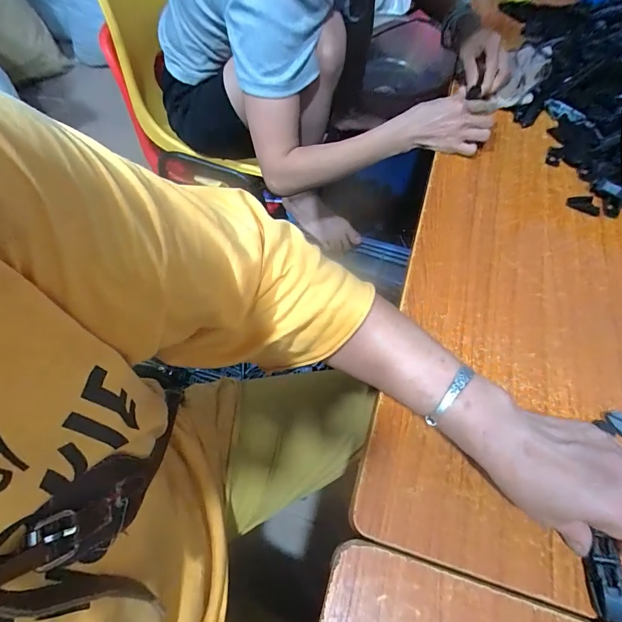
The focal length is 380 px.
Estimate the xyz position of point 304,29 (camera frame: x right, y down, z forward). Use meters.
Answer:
(-0.008, -0.377, 0.512)

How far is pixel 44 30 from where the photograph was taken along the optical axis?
1.684 meters

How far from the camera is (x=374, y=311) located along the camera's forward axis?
0.970 feet

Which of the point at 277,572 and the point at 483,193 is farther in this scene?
the point at 277,572

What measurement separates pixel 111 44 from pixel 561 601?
0.997 metres

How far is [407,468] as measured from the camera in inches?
13.17

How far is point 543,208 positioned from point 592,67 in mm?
291

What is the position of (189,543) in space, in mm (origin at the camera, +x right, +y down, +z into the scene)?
(-104, 198, 325)

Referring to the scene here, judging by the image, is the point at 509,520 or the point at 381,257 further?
the point at 381,257

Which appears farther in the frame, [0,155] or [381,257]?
[381,257]

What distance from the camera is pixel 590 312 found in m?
0.432

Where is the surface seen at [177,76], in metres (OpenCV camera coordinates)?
(-0.245, -0.432, 0.704)

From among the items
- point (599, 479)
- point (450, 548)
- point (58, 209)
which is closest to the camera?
point (58, 209)

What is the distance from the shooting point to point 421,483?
0.328 metres

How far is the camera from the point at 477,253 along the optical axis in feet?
1.528

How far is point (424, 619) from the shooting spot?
0.279m

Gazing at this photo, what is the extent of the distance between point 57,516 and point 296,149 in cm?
53.1

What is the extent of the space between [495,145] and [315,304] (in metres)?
0.466

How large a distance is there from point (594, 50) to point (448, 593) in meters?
0.785

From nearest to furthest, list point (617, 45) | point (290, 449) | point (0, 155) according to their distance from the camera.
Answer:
point (0, 155)
point (290, 449)
point (617, 45)

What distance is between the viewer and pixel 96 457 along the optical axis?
0.205 m

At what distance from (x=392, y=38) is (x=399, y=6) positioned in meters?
0.242

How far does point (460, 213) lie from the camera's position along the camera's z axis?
1.660 feet
